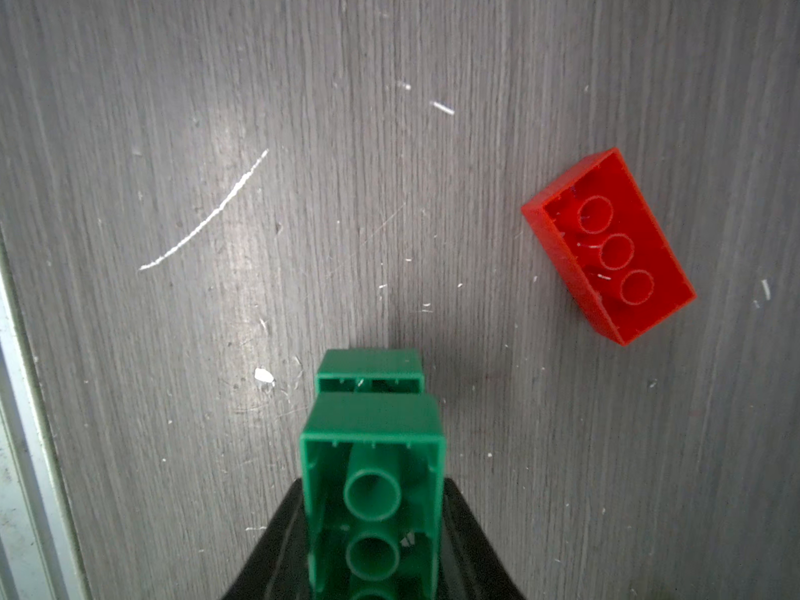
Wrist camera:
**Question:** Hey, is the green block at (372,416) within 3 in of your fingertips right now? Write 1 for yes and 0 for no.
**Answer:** 1

